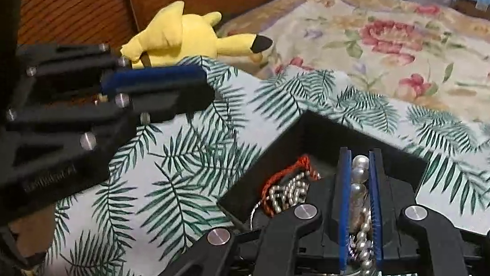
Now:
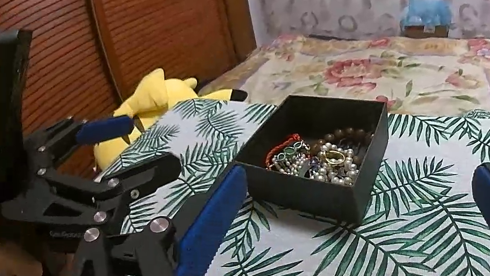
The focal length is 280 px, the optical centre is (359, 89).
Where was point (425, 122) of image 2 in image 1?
[466, 175]
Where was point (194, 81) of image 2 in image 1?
[217, 16]
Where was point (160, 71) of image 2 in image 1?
[179, 4]
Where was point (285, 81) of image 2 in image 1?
[318, 30]
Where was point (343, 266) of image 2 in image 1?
out of view
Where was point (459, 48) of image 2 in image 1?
out of view
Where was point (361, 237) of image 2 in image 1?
out of view
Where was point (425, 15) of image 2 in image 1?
out of view
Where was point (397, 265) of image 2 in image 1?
out of view
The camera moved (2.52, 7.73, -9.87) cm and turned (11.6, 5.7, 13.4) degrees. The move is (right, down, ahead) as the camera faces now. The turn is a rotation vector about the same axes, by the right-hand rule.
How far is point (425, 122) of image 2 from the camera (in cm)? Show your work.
Same point in image 1: (466, 175)
Lens distortion: too large to triangulate
Estimated depth ~ 36.5 cm
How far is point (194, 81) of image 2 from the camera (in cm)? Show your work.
Same point in image 1: (217, 16)
Lens distortion: too large to triangulate
Estimated depth ~ 91.9 cm
